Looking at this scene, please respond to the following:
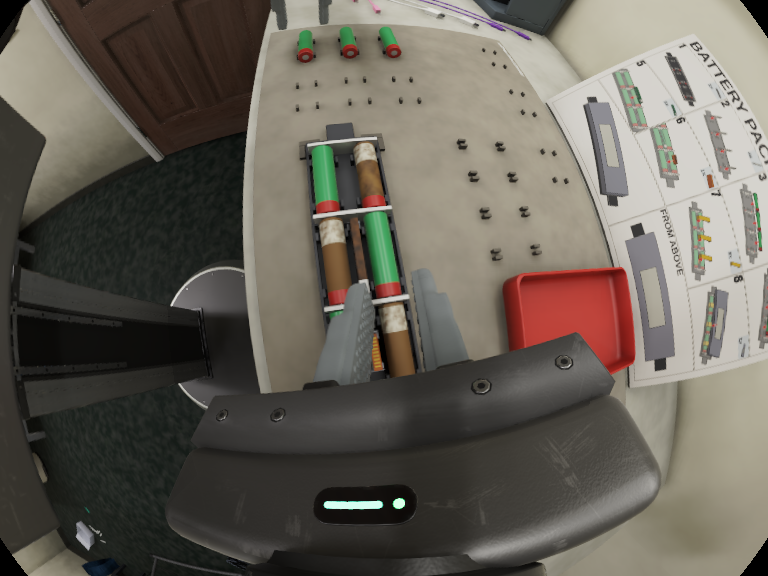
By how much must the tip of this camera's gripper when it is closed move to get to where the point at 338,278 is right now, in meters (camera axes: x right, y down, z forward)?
(-0.037, -0.009, 0.039)

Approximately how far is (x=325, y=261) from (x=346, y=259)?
0.61 inches

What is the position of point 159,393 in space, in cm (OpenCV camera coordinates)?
(-101.6, 47.7, 89.4)

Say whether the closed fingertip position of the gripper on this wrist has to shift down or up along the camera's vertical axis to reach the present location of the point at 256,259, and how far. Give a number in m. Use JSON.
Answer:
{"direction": "up", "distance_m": 0.025}

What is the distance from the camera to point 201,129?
100.9 cm

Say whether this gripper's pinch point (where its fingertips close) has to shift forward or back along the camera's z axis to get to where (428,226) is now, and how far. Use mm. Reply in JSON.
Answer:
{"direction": "forward", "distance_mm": 78}

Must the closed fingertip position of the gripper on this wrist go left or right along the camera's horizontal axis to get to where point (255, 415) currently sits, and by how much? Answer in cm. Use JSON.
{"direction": "left", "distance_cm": 3.9}

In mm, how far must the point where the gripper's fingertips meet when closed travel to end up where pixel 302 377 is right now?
104

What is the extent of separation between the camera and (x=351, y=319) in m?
0.118

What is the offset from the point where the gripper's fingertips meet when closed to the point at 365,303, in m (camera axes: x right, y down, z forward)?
(-0.014, 0.006, -0.017)

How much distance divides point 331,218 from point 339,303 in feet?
0.209

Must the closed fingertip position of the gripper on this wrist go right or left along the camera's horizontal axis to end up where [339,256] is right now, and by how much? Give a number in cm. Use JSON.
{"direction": "left", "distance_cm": 3.6}

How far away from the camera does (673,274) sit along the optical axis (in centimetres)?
19.5

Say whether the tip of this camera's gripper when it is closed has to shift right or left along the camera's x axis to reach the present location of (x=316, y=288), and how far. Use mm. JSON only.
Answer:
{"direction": "left", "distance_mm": 57}

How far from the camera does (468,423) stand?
0.048m

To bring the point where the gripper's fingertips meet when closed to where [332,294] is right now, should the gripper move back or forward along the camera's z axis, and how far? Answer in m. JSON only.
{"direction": "forward", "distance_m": 0.039}

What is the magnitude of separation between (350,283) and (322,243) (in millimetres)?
37

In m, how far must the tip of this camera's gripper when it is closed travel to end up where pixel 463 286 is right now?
0.096

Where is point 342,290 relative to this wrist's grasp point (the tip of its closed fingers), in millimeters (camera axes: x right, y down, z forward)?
(-34, 0, 38)

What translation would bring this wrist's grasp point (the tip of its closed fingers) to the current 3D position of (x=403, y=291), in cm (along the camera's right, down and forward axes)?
(1.0, 0.1, 6.1)
